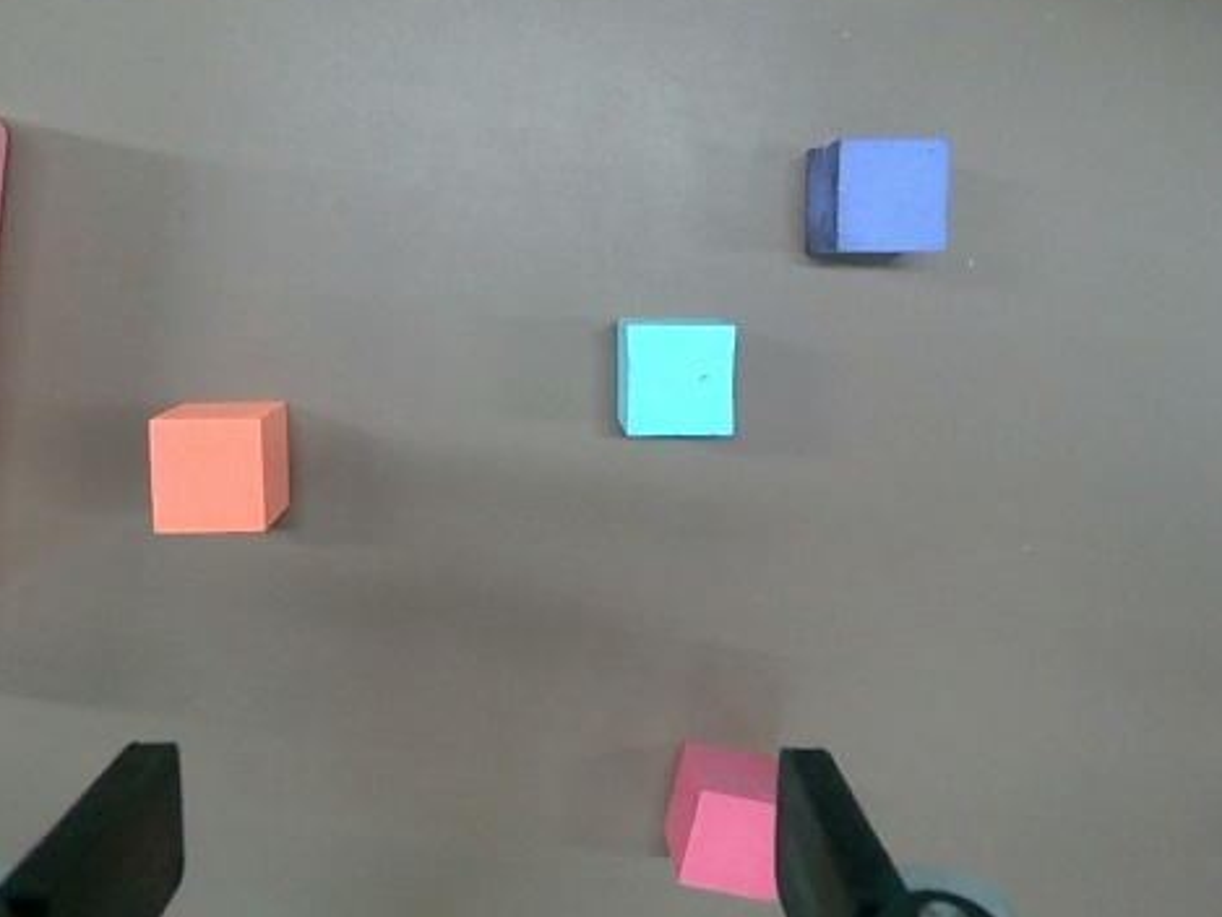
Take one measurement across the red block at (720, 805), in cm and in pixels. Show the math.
Physical span ~ 8.0 cm
Endpoints: (719, 891), (722, 748)
Apparent span = sqrt((722 - 719)**2 + (891 - 748)**2) = 143 px
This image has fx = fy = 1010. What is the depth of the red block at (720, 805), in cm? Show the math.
Distance from the camera = focal length * physical span / apparent span = 1010 * 8.0 / 143 = 56.5 cm
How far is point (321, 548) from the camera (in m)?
0.605
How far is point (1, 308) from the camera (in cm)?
58.2
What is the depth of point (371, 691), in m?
0.617
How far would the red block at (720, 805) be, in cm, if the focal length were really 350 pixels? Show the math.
Distance from the camera = focal length * physical span / apparent span = 350 * 8.0 / 143 = 19.6 cm
